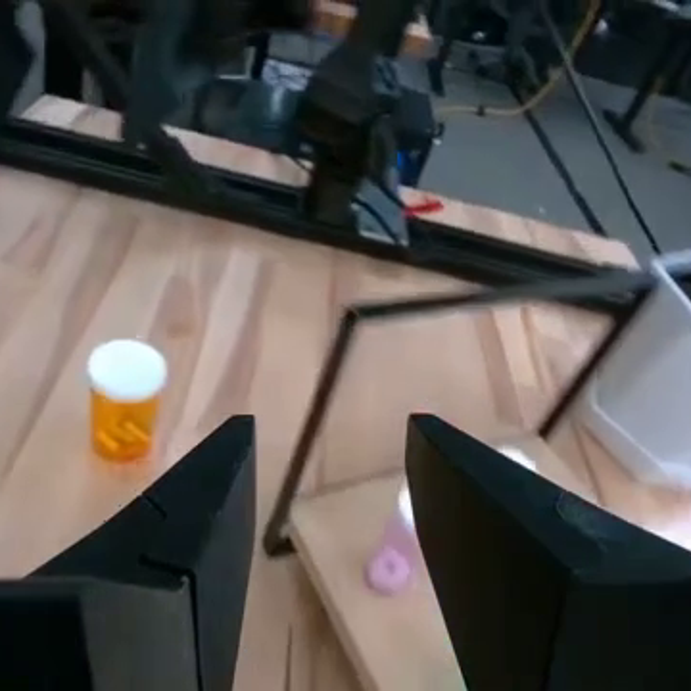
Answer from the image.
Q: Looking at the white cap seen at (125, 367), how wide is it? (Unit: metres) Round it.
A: Looks like 0.04 m.
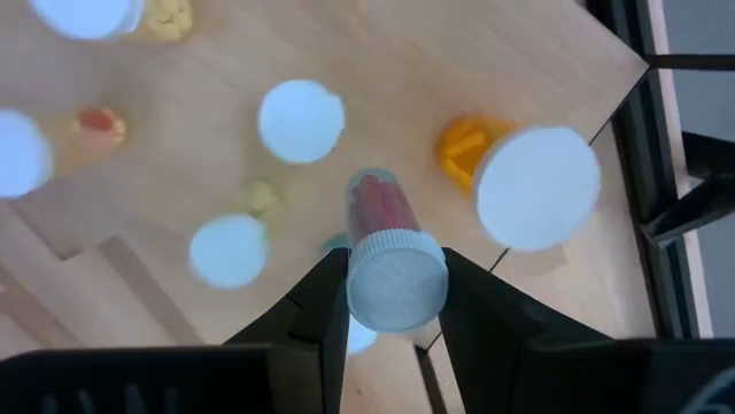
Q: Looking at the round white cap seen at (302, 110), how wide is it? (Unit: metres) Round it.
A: Looks like 0.03 m.
